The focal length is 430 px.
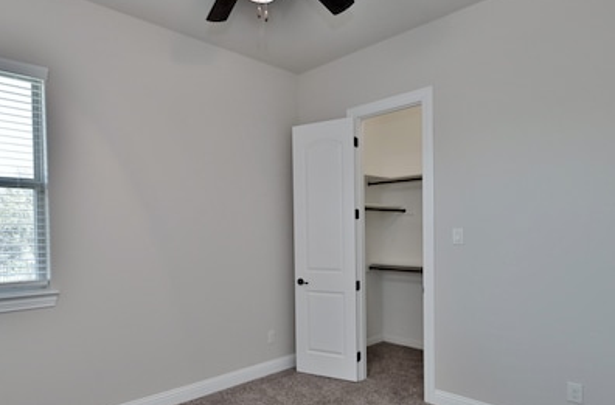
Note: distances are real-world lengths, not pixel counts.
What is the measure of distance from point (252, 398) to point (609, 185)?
2669mm

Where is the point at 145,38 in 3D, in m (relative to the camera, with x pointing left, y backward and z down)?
(1.18, -3.04, -1.18)

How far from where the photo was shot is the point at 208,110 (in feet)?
11.3

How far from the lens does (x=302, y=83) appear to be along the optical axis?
169 inches

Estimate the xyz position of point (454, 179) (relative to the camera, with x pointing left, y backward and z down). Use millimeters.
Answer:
(-1012, -3278, -148)

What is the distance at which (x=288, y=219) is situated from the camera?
4075mm

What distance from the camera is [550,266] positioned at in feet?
9.33

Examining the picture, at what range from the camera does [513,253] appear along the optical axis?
9.80 feet

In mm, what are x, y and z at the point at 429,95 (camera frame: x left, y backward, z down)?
(-858, -3413, -770)

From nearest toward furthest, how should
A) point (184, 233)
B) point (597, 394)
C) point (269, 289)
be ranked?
point (597, 394)
point (184, 233)
point (269, 289)

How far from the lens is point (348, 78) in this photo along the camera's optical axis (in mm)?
3915

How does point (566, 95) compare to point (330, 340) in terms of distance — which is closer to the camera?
point (566, 95)

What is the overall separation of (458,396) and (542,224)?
1.31 meters

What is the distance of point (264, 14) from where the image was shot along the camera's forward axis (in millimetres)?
2140

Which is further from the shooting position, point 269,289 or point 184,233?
point 269,289

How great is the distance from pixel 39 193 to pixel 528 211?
10.1ft

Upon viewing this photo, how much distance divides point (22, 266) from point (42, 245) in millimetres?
167

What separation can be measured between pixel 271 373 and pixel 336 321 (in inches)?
30.0

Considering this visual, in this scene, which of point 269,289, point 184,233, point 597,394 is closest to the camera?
point 597,394

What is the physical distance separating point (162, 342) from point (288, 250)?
151 centimetres

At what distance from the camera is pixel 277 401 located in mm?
3125

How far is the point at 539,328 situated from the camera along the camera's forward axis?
112 inches
